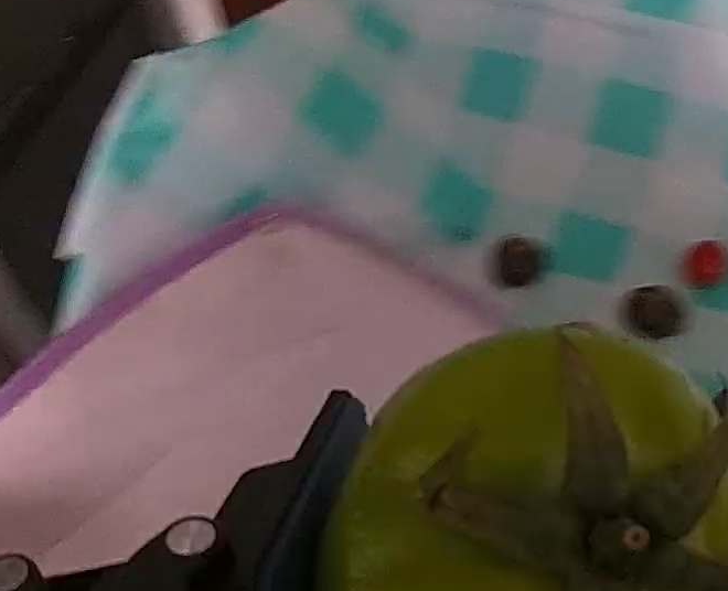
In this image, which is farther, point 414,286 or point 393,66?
point 393,66

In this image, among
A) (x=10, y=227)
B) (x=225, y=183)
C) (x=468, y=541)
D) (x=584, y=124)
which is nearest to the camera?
(x=468, y=541)

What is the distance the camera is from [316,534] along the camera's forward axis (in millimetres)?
96

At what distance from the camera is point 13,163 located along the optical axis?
0.68 metres

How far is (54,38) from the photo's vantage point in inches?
30.87

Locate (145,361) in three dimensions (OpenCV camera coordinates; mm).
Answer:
(-138, 42, 410)

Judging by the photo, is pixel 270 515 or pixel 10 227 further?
pixel 10 227

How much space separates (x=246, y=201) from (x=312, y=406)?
13.8 cm

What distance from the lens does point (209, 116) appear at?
16.39 inches

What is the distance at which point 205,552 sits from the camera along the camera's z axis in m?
0.08

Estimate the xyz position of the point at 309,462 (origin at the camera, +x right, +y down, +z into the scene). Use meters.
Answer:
(-0.009, 0.025, 0.100)

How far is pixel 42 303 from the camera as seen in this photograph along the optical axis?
0.70 metres

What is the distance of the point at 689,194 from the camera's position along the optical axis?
46.8 centimetres

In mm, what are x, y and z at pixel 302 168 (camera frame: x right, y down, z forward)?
(-42, -83, 450)

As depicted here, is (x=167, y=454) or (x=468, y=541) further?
(x=167, y=454)

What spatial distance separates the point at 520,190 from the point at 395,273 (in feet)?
0.66

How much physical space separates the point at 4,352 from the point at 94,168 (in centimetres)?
39.8

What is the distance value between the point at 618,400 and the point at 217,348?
1.235 ft

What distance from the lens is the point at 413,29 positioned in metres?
0.55

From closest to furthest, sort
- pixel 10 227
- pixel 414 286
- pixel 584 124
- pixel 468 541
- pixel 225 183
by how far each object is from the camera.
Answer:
pixel 468 541, pixel 414 286, pixel 225 183, pixel 584 124, pixel 10 227

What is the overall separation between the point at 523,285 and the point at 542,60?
189mm

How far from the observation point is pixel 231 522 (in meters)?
0.09

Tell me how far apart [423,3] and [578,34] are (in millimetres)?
141
